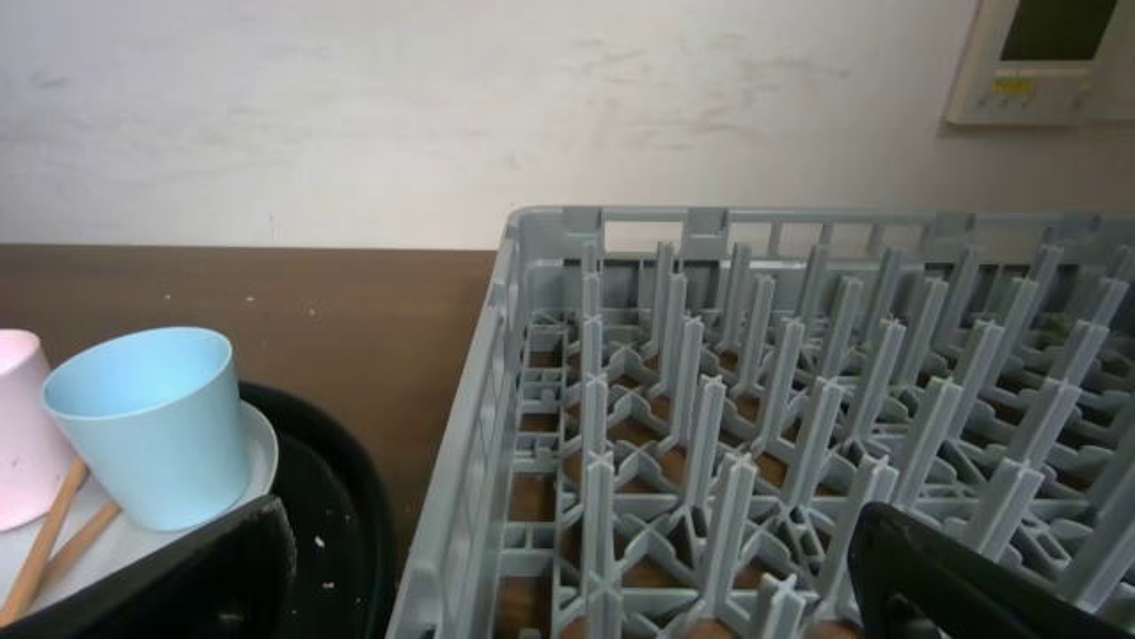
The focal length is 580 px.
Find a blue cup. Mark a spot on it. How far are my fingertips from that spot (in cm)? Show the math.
Where the fingertips would meet: at (561, 529), depth ~ 9.5 cm
Blue cup: at (160, 446), depth ~ 25.7 cm
Forward = object depth - fingertip depth = 25.7 - 9.5 = 16.2 cm
Right of the fingertips ~ -18.1 cm
Down from the fingertips ~ 2.3 cm
Straight-line distance = sqrt(forward**2 + right**2 + down**2) = sqrt(16.2**2 + (-18.1)**2 + 2.3**2) = 24.4 cm
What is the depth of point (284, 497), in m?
0.315
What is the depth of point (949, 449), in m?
0.332
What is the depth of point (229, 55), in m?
0.546
